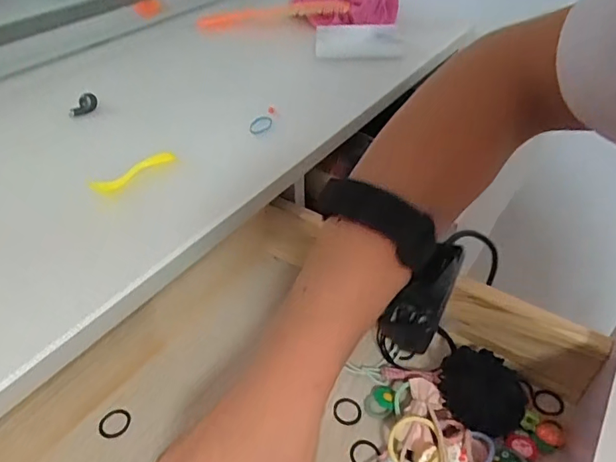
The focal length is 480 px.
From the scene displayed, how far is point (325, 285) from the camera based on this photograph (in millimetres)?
239

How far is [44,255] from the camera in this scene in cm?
60.8

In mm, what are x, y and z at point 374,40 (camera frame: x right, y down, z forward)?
(80, -228, 582)

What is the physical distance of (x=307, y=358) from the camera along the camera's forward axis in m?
0.228

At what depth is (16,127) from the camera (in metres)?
0.647

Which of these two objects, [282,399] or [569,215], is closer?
[282,399]

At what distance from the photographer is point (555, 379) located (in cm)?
35.0

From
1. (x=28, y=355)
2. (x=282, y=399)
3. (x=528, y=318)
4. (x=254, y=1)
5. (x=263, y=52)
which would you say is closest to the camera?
(x=282, y=399)

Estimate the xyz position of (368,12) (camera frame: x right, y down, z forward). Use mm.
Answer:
(80, -290, 645)

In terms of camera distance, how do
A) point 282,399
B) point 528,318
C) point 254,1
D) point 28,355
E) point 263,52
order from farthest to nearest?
point 254,1 > point 263,52 > point 28,355 > point 528,318 > point 282,399

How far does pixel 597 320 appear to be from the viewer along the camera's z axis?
29.39 inches

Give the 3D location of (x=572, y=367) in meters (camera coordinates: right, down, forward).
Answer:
(0.184, 0.095, 0.337)

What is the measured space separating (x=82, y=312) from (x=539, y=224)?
1.888ft

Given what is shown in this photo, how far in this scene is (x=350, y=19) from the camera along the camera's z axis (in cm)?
64.4

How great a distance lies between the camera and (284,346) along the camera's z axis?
0.757ft

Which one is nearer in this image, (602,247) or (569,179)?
(569,179)

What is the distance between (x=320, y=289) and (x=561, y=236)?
1.732 ft

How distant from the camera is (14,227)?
0.619 meters

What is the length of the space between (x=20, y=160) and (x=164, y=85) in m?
0.218

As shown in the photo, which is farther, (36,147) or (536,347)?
(36,147)

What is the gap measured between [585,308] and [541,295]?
7.6cm

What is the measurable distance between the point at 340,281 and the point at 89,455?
0.224 metres

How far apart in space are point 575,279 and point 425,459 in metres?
0.513
